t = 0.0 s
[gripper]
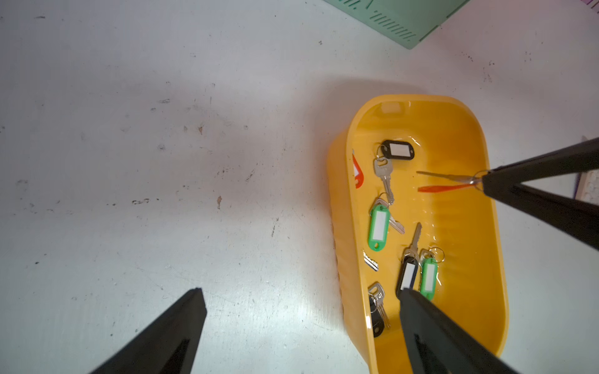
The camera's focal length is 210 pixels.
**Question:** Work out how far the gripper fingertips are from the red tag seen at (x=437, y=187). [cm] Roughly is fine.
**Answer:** Something like 24 cm.

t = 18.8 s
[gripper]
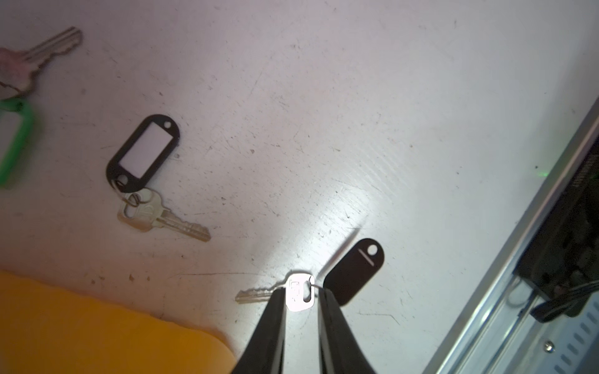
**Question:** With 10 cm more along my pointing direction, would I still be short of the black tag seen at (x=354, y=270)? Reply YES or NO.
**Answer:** NO.

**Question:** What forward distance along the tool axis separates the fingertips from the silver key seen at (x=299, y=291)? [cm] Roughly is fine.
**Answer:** 4 cm from the fingertips.

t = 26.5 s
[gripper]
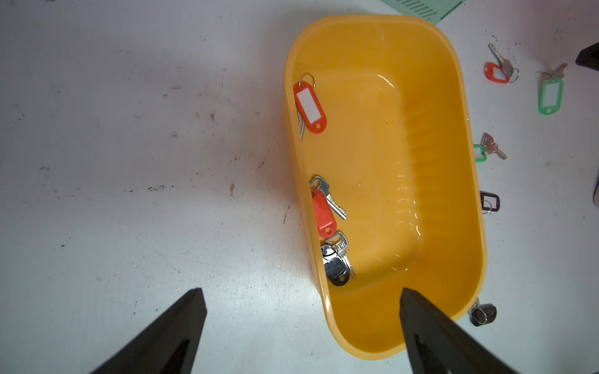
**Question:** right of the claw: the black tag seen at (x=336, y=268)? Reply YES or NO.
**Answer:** YES.

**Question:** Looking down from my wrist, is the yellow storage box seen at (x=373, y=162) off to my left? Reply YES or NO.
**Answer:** NO.

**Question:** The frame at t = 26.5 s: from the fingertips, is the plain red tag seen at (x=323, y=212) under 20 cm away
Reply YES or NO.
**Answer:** YES.

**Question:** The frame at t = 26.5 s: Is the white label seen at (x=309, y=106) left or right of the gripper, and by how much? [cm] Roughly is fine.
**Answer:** 1 cm to the right, more or less.

